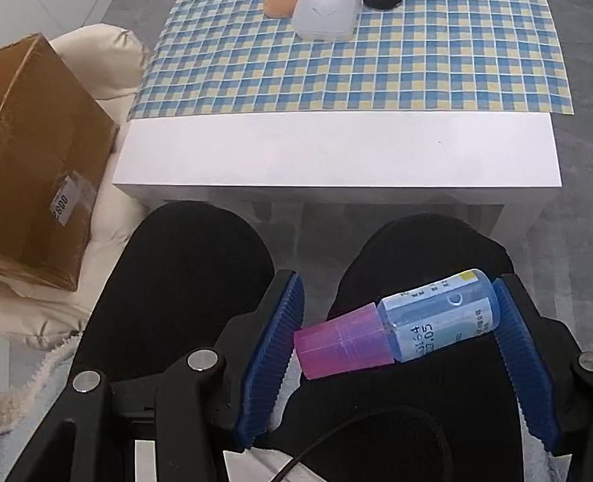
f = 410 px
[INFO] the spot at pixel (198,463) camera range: 60 mm
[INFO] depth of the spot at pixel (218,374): 83 mm
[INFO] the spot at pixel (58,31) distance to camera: 1252 mm
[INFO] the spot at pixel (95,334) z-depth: 341 mm
